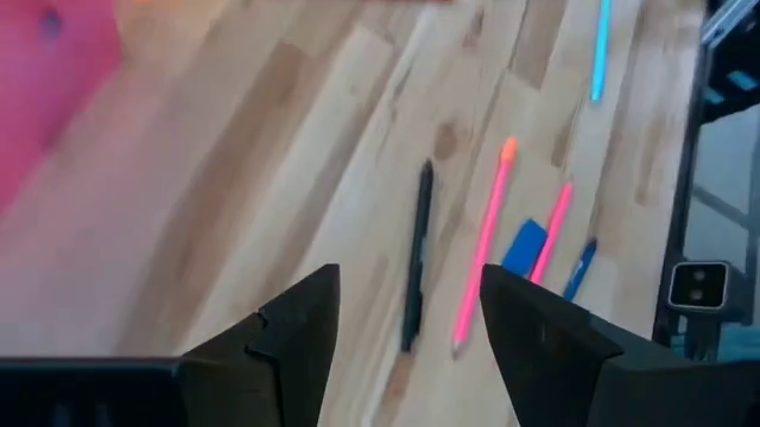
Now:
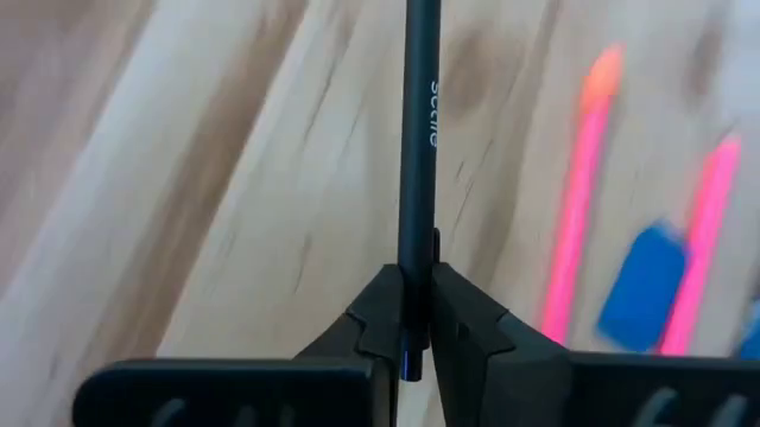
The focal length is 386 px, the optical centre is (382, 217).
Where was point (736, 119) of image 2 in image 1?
[576, 174]
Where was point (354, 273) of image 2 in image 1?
[392, 227]
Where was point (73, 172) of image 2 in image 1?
[276, 170]
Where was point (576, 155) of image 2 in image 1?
[495, 184]
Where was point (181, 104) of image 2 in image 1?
[321, 144]
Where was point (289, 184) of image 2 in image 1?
[365, 184]
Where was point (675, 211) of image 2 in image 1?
[542, 215]
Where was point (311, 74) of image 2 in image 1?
[377, 135]
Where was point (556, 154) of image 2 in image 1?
[486, 182]
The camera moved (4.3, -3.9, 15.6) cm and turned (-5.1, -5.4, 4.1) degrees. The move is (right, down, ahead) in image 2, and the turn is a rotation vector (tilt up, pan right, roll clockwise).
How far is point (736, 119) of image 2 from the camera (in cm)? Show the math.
Match in image 1: (576, 174)
Lens distortion: small
Without the rotation = (576, 174) rotated by (5.1, 5.4, -4.1) degrees = (622, 119)
Shift in x = 622 - 736 = -114 px
Pixels from centre = 622 - 382 = 240 px
Depth = (focal length * move right - pixels from centre * move ahead) / shift = (386 * 4.3 - 240 * 15.6) / (-114) = (1659.8 - 3744) / (-114) = -2084.2 / (-114) = 18.3 cm
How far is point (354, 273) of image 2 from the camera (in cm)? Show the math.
Match in image 1: (392, 227)
Lens distortion: small
Without the rotation = (392, 227) rotated by (5.1, 5.4, -4.1) degrees = (428, 191)
Shift in y = 191 - 273 = -82 px
Pixels from centre = 191 - 217 = -26 px
Depth = (focal length * move down - pixels from centre * move ahead) / shift = (386 * (-3.9) - (-26) * 15.6) / (-82) = (-1505.4 - (-405.6)) / (-82) = -1099.8 / (-82) = 13.4 cm
